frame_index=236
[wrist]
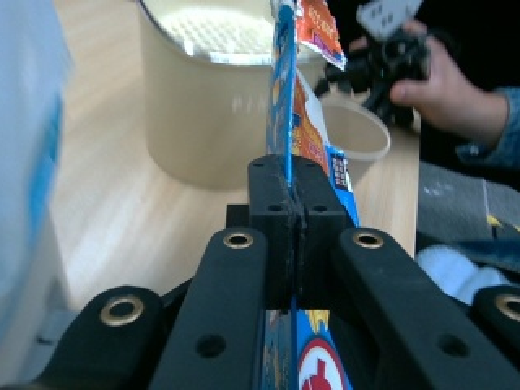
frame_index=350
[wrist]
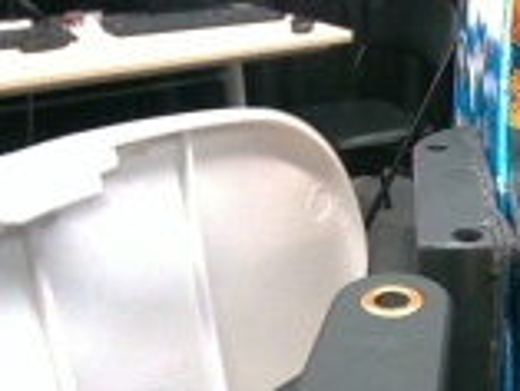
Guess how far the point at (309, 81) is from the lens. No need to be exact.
about 243 cm
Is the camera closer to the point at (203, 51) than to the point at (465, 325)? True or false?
false
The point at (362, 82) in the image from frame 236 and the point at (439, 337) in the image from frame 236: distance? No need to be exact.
about 41 cm
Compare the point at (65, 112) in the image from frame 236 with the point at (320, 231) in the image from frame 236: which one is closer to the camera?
the point at (320, 231) in the image from frame 236
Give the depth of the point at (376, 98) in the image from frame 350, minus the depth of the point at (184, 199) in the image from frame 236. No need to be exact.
212 cm
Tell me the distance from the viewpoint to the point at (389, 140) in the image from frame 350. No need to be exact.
about 201 cm
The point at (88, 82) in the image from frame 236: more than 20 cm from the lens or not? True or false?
true
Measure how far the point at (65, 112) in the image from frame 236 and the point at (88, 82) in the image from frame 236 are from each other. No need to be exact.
about 6 cm
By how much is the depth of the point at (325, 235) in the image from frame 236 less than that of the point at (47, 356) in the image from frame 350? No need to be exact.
4 cm
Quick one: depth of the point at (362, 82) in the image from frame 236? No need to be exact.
about 42 cm
